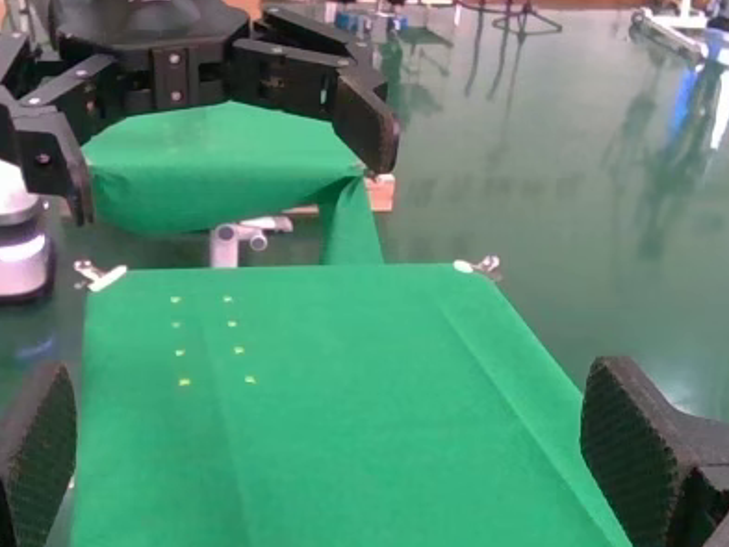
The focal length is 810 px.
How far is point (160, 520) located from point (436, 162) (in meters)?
2.350

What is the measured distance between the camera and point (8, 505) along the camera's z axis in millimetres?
104

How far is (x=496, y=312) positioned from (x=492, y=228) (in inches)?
57.95

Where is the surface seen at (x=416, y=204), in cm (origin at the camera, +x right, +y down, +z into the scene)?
(15.6, -21.3, 262.2)

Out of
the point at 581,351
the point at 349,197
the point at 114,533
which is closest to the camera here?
the point at 114,533

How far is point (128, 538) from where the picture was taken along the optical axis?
2.212 ft

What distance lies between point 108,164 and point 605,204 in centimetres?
174.9

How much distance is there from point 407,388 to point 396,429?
7.2 centimetres

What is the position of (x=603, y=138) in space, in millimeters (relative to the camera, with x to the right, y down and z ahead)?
(894, -506, 3222)

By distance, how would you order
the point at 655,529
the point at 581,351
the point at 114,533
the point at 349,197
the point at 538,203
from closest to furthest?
1. the point at 655,529
2. the point at 114,533
3. the point at 349,197
4. the point at 581,351
5. the point at 538,203

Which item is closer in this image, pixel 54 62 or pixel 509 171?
pixel 54 62

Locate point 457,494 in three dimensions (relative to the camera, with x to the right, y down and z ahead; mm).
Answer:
(85, 208, 760)

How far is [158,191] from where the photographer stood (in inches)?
57.26

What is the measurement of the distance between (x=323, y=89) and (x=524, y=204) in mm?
2407

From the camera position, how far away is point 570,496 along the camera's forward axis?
76.8 cm

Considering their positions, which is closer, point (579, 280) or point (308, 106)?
point (308, 106)

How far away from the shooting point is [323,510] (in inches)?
28.61

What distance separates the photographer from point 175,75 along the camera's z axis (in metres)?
0.308

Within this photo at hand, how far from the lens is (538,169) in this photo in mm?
2928

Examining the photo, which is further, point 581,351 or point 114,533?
point 581,351

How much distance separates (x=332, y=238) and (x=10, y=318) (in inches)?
33.27

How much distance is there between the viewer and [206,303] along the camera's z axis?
103.3cm

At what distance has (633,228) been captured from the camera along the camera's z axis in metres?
2.562
